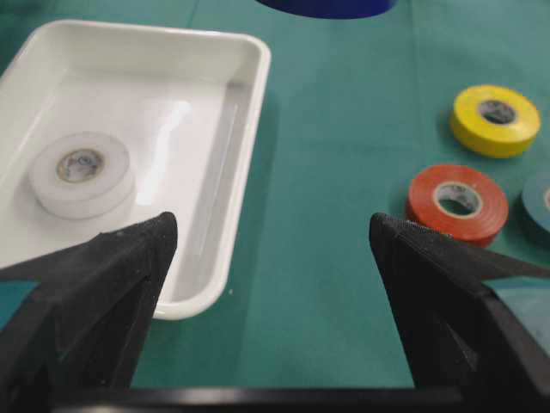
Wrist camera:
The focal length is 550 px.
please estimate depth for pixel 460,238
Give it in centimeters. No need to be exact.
40 centimeters
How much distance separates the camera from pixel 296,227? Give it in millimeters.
422 millimeters
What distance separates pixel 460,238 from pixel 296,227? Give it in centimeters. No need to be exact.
12 centimeters
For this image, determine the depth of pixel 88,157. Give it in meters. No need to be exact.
0.44 meters
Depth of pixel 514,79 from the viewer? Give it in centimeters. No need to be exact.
54 centimeters
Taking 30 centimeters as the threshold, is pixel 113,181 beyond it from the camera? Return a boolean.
true
